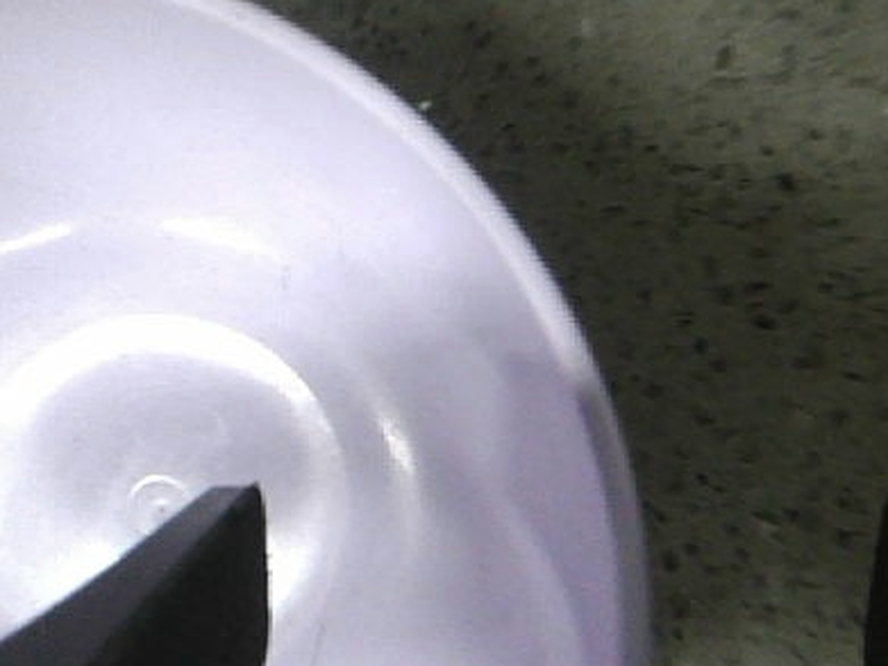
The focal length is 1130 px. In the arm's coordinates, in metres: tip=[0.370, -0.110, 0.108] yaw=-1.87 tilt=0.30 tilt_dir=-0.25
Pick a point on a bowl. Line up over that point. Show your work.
Bowl: pixel (176, 260)
Spot straight below the gripper: (581, 574)
Error right in the picture ≈ -0.056 m
Error up in the picture ≈ 0.031 m
Picture right, in the arm's axes = (cos(yaw), sin(yaw)) = (cos(-1.87), sin(-1.87)) = (-0.295, -0.956)
Picture up, in the arm's axes = (-sin(yaw), cos(yaw)) = (0.956, -0.295)
Move = error right × picture right + error up × picture up = -0.056 × (-0.295, -0.956) + 0.031 × (0.956, -0.295) = (0.046, 0.044) m
New position = tip + move = (0.370, -0.110) + (0.046, 0.044) = (0.416, -0.066) m
Distance to move = √(0.046² + 0.044²) = 0.064 m
Lined up before moving (within 0.02 m)? 0.064 ≥ 0.02, so no
